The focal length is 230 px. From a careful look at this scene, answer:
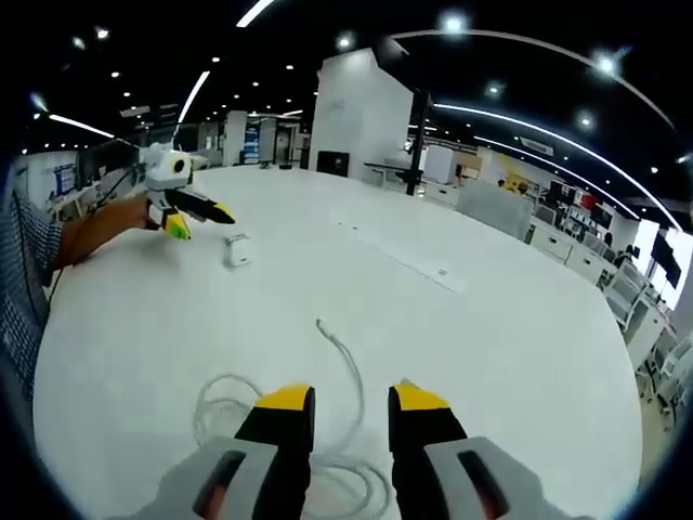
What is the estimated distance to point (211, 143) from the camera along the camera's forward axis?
4751 millimetres

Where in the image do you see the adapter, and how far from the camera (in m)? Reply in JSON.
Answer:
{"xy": [238, 251], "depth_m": 0.275}

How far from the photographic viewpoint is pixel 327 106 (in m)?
2.532

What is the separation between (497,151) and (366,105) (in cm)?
438.9

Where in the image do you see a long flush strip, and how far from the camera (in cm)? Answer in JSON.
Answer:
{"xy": [406, 260], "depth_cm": 36.6}

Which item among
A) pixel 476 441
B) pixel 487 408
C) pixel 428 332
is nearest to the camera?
pixel 476 441

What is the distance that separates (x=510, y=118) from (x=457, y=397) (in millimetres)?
5362

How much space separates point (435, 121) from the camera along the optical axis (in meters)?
4.543

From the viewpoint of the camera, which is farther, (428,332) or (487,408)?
(428,332)

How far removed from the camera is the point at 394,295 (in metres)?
0.276

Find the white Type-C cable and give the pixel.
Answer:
[360,389]

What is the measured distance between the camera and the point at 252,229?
404 mm

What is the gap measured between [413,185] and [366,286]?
0.847 m

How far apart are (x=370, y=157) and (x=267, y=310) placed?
9.596ft

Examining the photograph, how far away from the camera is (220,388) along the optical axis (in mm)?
136

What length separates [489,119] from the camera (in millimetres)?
3601

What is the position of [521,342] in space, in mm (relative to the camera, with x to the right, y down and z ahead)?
(214, 86, 215)

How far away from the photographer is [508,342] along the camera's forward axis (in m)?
0.215

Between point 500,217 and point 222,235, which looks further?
point 500,217

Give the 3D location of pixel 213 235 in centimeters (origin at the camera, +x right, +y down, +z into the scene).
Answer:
(-24.8, -7.0, 36.2)
